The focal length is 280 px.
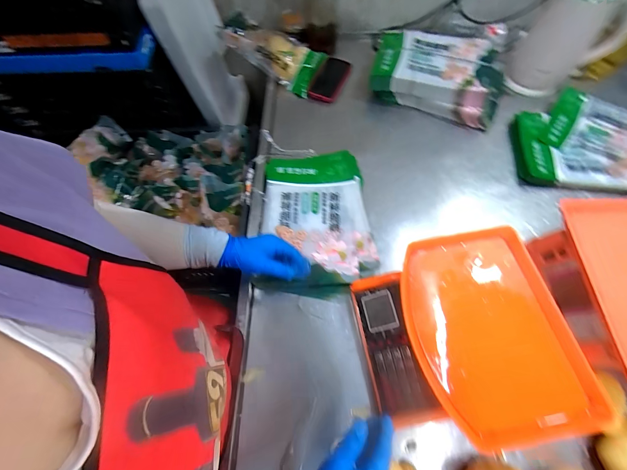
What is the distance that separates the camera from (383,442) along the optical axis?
335 mm

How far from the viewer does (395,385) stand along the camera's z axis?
447mm

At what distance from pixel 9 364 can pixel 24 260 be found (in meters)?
0.06

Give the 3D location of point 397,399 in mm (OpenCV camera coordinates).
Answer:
(130, 257, 440)

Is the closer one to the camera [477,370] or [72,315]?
[72,315]

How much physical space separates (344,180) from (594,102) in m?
0.70

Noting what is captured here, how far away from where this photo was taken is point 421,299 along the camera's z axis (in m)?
0.45

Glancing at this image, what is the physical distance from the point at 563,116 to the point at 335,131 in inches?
22.82

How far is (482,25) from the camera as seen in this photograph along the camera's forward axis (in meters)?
0.84

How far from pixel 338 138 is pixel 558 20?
1.912 feet

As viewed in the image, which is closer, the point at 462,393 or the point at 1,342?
the point at 1,342

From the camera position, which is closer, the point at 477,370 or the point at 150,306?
the point at 150,306

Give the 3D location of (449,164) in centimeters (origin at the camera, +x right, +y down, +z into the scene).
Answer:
(34.1, -17.6, 70.6)

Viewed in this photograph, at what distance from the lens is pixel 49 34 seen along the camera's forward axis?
1.858 ft

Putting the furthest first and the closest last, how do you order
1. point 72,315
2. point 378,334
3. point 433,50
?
1. point 433,50
2. point 378,334
3. point 72,315

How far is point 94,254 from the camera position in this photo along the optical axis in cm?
21.0

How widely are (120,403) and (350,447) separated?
0.25m

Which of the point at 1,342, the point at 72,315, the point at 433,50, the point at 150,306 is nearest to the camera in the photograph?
the point at 1,342

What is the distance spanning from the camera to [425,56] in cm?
75.7

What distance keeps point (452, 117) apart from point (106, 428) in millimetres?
852

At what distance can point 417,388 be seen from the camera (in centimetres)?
42.8

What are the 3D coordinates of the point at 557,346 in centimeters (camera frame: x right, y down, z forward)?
(35.3, 16.2, 40.9)

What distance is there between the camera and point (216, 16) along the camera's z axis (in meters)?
0.88
